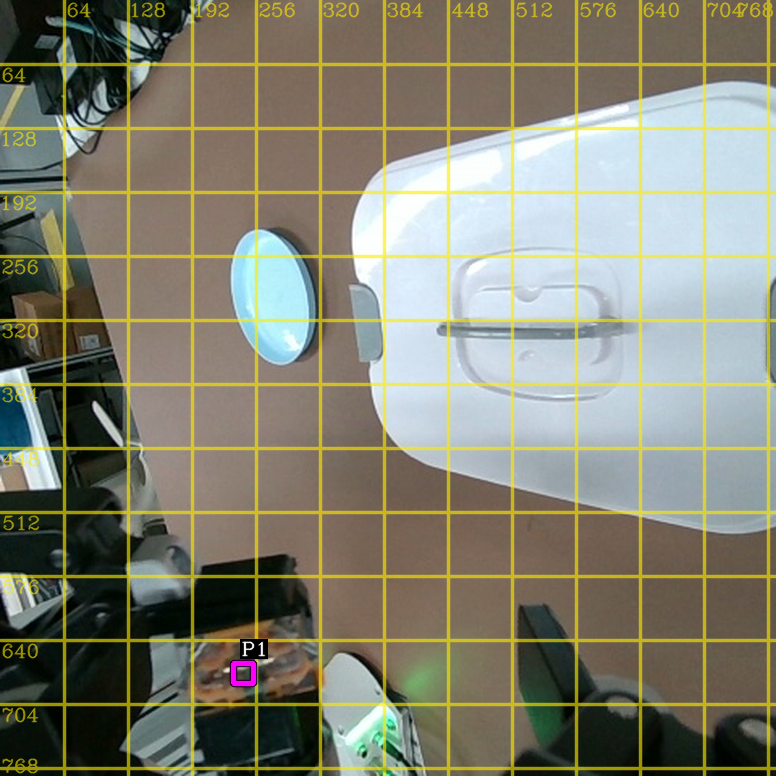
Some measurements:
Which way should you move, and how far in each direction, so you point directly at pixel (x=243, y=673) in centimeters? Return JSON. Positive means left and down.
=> {"left_cm": 2.4, "down_cm": 1.6}
